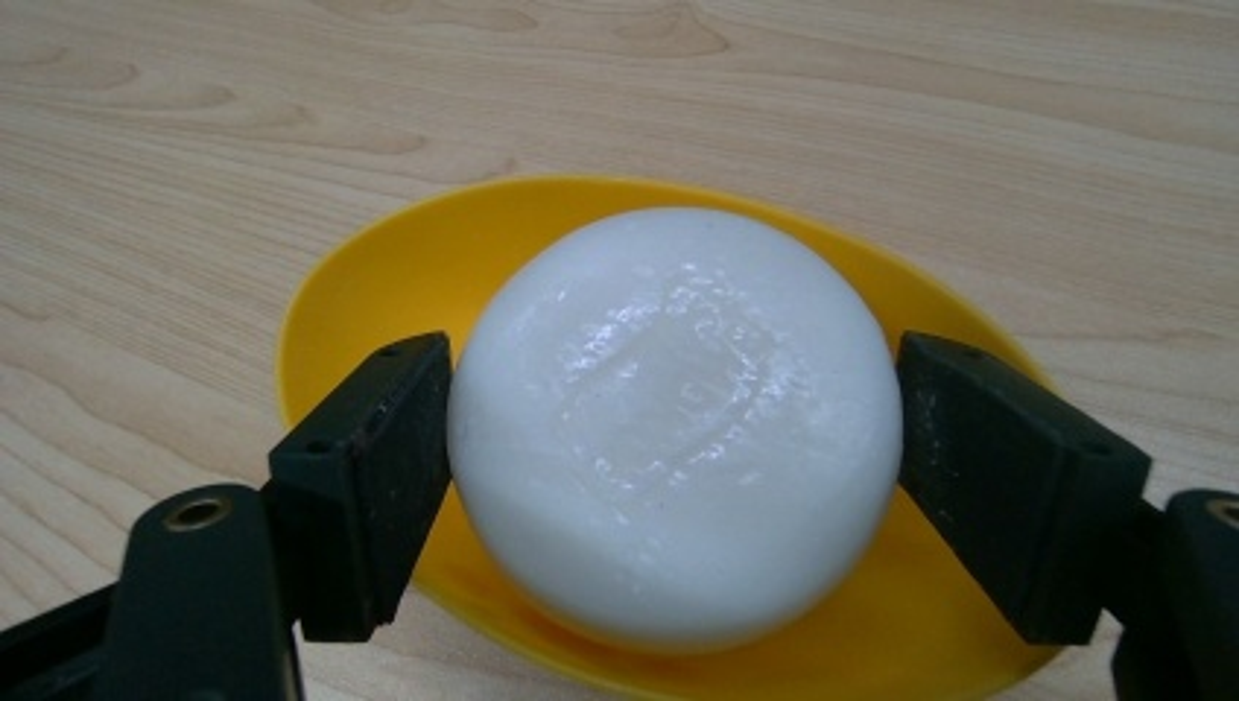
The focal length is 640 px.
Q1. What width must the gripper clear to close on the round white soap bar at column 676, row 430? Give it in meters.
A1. about 0.05 m

